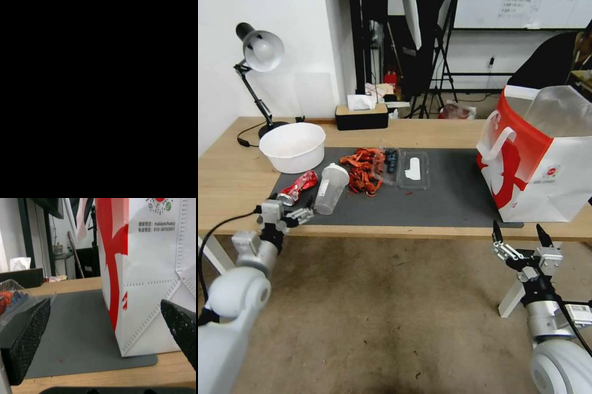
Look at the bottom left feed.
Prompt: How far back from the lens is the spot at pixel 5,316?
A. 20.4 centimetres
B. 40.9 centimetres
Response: B.

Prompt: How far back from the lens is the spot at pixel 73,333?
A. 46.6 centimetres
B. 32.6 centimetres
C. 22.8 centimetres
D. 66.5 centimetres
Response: B.

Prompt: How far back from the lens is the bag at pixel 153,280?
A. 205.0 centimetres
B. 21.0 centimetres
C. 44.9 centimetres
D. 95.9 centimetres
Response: B.

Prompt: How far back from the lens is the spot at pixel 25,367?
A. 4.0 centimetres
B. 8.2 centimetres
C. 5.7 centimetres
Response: B.

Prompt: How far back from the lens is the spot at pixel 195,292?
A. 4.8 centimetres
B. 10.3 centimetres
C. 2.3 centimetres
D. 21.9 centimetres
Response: D.

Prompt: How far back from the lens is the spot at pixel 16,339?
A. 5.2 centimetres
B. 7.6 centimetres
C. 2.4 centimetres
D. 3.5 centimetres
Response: B.

